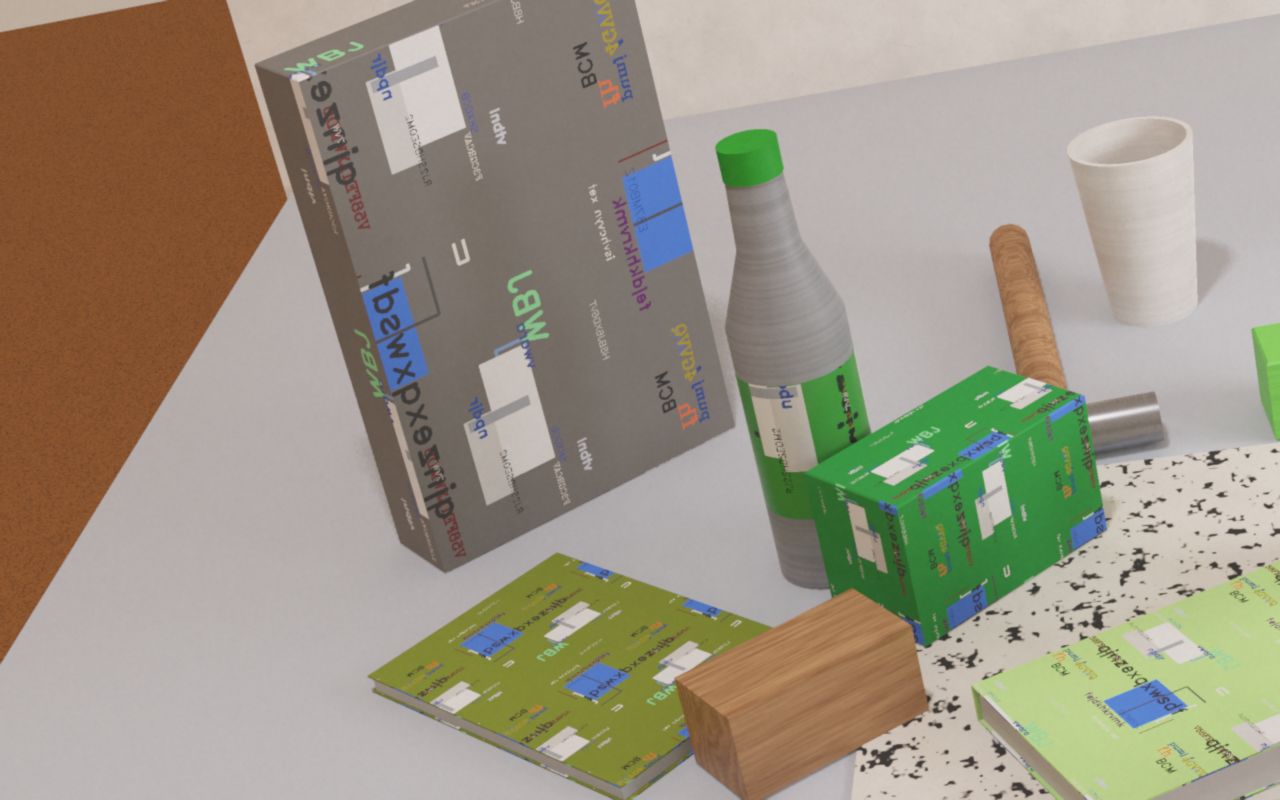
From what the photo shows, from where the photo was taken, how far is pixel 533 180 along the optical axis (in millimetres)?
1357

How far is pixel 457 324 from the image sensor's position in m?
1.356

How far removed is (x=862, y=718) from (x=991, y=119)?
0.764 m

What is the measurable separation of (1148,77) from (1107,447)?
560 millimetres

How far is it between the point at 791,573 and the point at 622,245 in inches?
8.60

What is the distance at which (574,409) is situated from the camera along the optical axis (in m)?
1.410

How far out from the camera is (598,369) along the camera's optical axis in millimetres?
1411

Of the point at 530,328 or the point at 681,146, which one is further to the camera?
the point at 681,146

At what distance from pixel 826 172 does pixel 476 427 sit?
0.504m

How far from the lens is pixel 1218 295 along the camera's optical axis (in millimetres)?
1485

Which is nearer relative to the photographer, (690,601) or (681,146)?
(690,601)

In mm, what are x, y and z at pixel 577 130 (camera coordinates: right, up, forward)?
(-33, 144, 1364)

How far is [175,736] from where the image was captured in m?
1.303

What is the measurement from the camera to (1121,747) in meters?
1.075

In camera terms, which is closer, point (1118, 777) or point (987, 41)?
point (1118, 777)

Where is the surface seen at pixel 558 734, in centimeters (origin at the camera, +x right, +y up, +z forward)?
(-3.8, -15.8, 120.5)

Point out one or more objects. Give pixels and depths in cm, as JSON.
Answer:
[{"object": "block", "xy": [802, 694], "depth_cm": 113.0}, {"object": "cup", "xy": [1140, 215], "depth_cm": 143.0}]

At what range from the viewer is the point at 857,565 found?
4.042 feet
